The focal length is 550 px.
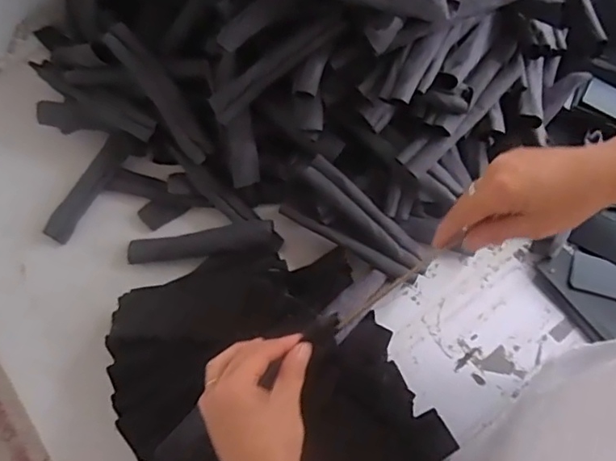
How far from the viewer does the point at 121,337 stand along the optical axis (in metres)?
0.62

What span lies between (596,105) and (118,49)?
0.61 m

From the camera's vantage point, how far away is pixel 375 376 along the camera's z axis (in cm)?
60.5

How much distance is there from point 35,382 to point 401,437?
42.4cm

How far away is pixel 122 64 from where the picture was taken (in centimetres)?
68.2

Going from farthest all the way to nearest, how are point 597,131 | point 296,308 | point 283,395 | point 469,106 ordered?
1. point 597,131
2. point 469,106
3. point 296,308
4. point 283,395

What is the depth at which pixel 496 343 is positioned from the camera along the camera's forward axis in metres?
0.66

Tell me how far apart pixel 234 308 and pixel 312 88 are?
25.7cm

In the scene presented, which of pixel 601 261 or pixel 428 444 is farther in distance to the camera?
pixel 601 261

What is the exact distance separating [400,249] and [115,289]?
0.35 m

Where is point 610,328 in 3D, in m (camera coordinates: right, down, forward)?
(0.366, 0.118, 0.653)

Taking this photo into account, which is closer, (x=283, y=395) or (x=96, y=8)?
(x=283, y=395)

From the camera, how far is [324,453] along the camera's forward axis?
525 mm

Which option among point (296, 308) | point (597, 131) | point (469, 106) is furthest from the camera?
point (597, 131)

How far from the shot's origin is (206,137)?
69.2cm

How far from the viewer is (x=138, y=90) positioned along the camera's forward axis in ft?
2.29

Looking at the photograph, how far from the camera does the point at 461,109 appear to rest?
0.63 m

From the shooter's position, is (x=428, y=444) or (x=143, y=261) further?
(x=143, y=261)

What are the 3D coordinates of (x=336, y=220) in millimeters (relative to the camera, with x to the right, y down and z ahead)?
(35, -12, 669)

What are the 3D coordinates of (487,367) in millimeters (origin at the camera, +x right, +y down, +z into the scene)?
(214, 164, 651)

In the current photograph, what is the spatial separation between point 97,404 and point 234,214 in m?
0.28

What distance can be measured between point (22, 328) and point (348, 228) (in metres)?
0.41

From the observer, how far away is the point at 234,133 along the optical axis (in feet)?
2.21
